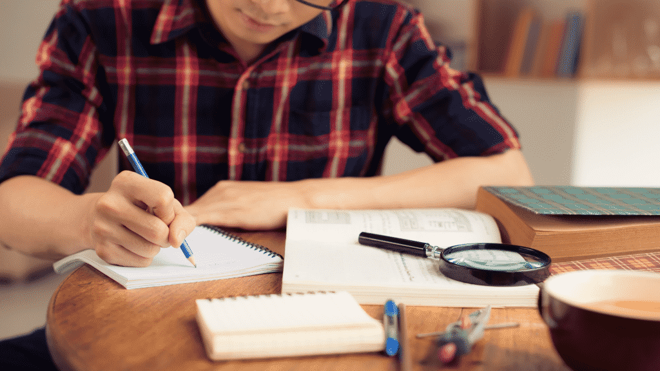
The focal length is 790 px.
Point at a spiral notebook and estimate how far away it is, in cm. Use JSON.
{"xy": [177, 266], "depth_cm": 71.8}
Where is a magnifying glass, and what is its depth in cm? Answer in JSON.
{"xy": [474, 259], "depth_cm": 69.2}
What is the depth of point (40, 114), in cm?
101.8
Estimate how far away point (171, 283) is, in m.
0.685
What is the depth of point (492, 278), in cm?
64.9
